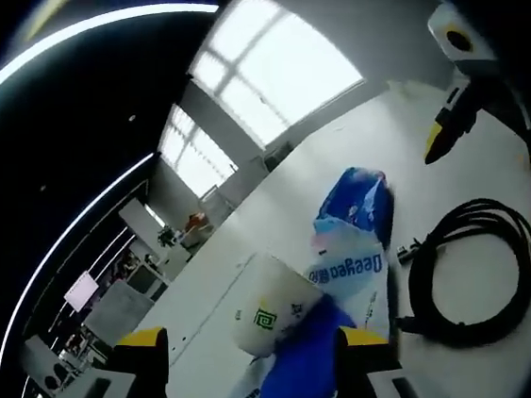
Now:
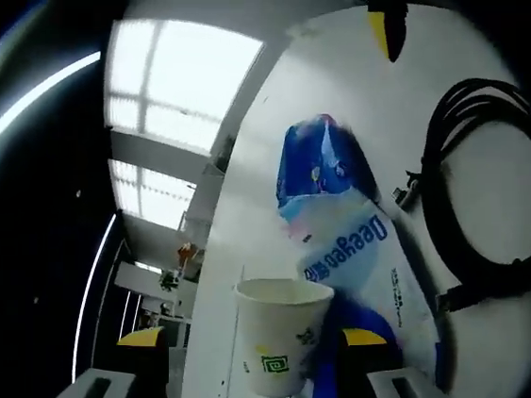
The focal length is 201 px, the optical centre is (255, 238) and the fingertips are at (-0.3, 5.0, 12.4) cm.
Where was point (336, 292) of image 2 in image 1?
[326, 296]
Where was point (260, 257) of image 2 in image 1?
[274, 251]
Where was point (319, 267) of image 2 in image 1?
[323, 273]
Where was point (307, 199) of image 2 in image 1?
[339, 224]
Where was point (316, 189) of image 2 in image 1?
[348, 220]
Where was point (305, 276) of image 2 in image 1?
[308, 277]
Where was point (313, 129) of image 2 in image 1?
[367, 179]
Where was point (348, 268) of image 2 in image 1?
[344, 282]
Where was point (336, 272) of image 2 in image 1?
[333, 281]
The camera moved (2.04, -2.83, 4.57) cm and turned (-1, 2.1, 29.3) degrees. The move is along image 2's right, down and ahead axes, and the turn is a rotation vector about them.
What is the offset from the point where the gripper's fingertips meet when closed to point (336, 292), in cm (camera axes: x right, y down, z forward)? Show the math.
Same point in image 1: (326, 296)
Lens distortion: too large to triangulate
Depth ≈ 14.3 cm
Right of the camera ≈ 6.3 cm
Down from the camera ≈ 4.2 cm
Offset = (right, down, depth) − fingertips = (6.3, 4.2, 14.3) − (-0.3, 5.0, 12.4) = (6.6, -0.8, 1.9) cm
Would the fingertips close on that exact spot? no
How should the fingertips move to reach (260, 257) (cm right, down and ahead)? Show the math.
Same point in image 1: (274, 251)
Lens distortion: small
With the camera's turn undone = (274, 251) rotated by (1, -2.1, -29.3) degrees = (270, 239)
Disparity in y = 239 − 257 = -18 px
Pixels from centre = 239 − 238 = 1 px
Depth = (focal length × move down − pixels from centre × move ahead) ÷ disparity = (201 × (-2.83) − 1 × 4.57) ÷ (-18) = (-568.83 − 4.57) ÷ (-18) = -573.4 ÷ (-18) = 31.9 cm
Right of the camera = (x − centre x) × depth ÷ focal length = (260 − 255) × 31.9 ÷ 201 = 0.8 cm
Down from the camera = (y − centre y) × depth ÷ focal length = (257 − 238) × 31.9 ÷ 201 = 3.0 cm
Offset = (right, down, depth) − fingertips = (0.8, 3.0, 31.9) − (-0.3, 5.0, 12.4) = (1.1, -2.0, 19.5) cm
Would the fingertips close on that exact spot? no
